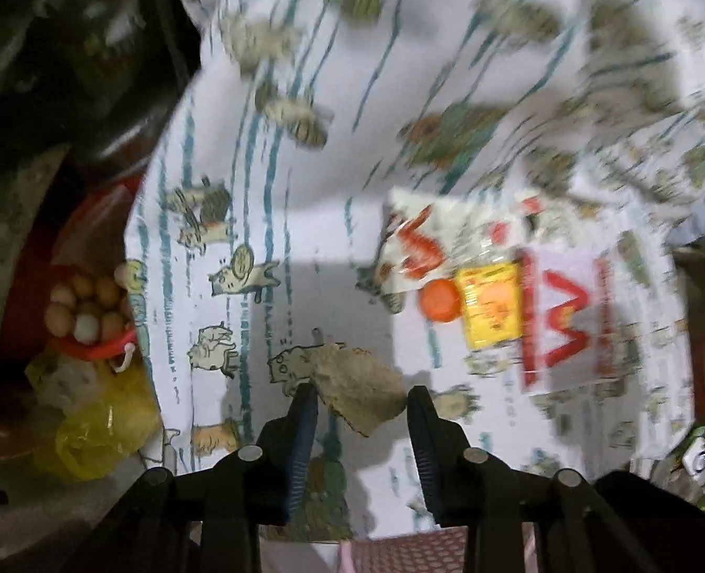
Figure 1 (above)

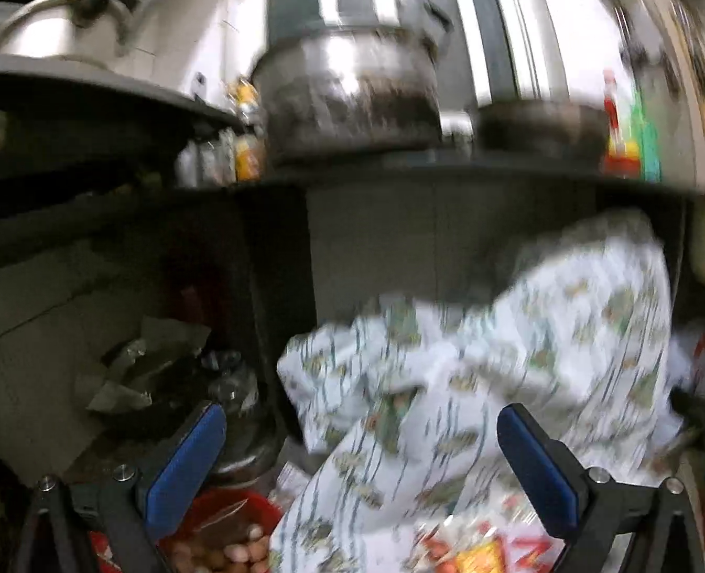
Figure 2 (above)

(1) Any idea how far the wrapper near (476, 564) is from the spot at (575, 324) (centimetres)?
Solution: ~33.3cm
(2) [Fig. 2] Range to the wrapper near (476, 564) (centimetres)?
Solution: ~26.1cm
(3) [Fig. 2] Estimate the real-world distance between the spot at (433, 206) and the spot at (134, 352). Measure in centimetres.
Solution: ~75.0cm
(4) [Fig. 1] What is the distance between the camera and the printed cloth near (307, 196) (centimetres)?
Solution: ~21.7cm
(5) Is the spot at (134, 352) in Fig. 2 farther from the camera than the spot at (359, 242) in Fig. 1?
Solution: yes
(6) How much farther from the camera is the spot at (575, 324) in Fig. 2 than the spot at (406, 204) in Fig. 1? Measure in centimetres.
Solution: 13.4cm
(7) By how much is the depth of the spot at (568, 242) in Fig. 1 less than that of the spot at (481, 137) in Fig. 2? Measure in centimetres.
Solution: 17.2cm
